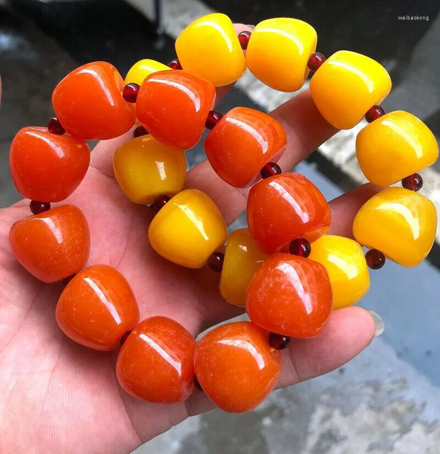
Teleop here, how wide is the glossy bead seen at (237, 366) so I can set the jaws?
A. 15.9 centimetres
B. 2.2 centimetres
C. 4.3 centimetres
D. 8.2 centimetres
B
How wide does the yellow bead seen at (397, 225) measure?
2.2 centimetres
